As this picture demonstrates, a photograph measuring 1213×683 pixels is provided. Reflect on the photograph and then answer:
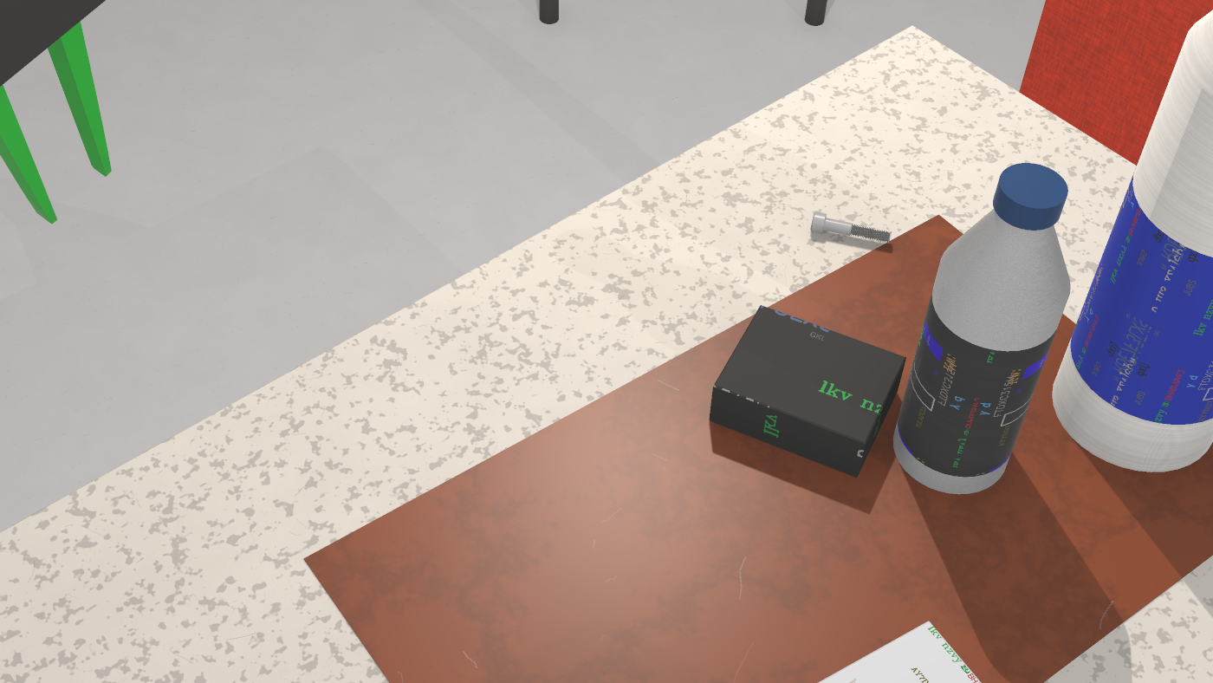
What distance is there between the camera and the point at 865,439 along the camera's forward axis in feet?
2.470

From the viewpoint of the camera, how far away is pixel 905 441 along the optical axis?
767 mm

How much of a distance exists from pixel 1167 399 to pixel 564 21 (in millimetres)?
1487

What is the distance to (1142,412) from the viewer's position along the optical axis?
75.0cm

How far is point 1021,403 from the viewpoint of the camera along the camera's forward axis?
0.722m

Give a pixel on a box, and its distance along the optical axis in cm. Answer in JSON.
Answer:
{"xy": [807, 390], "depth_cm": 77.4}

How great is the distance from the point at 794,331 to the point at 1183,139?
0.231 m

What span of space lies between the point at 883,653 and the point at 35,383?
4.252ft

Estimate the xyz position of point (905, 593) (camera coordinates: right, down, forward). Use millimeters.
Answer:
(147, 124, 727)

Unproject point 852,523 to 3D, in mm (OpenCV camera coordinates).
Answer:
(126, 93, 754)

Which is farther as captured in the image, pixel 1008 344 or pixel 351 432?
pixel 351 432

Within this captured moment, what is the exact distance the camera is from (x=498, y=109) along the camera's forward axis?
77.40 inches

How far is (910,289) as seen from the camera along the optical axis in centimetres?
86.8

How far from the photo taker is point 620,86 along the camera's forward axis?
2005 millimetres

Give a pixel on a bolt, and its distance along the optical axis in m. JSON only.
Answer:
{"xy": [846, 228], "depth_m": 0.888}

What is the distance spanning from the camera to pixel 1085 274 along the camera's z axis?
0.880 m

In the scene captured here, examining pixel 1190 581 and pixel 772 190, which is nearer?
pixel 1190 581

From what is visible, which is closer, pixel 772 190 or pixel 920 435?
pixel 920 435

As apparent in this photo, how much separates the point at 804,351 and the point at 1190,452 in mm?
207
